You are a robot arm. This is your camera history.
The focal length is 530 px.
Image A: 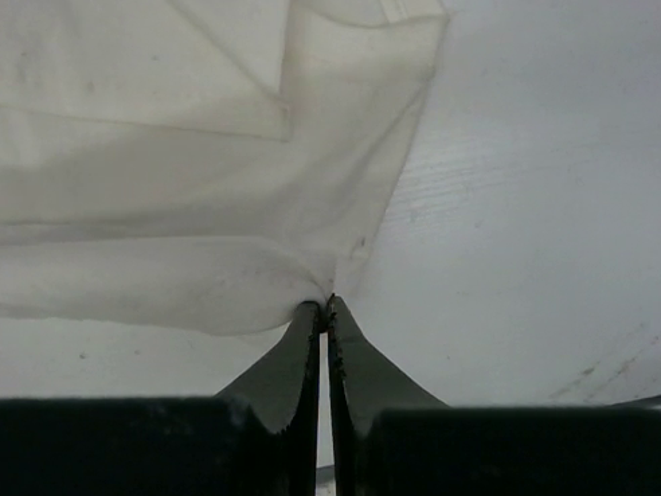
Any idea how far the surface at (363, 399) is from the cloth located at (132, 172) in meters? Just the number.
0.238
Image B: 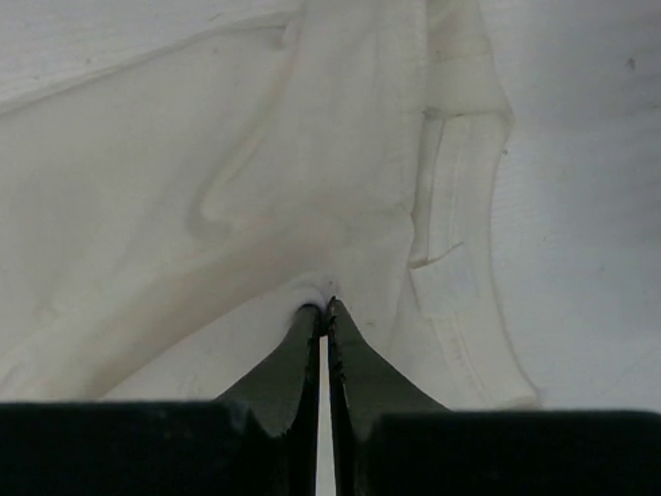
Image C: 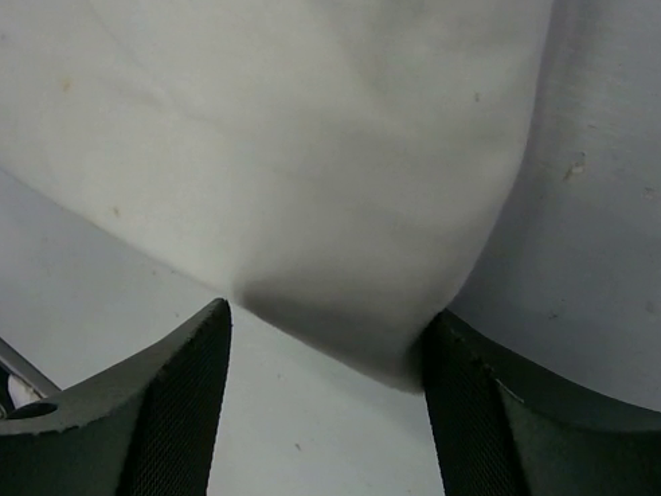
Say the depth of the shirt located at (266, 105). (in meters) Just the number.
0.144
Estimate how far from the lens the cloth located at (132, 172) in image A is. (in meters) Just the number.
0.281
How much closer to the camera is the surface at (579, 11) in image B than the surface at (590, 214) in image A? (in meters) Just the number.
0.127
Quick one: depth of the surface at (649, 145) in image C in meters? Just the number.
0.100
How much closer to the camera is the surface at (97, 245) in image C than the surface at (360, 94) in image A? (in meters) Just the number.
0.039
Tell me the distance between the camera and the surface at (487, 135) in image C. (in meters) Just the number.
0.110
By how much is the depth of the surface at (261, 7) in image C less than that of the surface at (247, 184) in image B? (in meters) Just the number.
0.067
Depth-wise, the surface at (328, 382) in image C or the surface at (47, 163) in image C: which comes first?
surface at (328, 382) in image C
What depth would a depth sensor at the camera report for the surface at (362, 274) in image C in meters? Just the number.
0.149
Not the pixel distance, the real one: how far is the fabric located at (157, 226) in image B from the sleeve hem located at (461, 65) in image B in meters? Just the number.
0.130
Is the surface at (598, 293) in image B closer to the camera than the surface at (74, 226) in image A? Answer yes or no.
yes
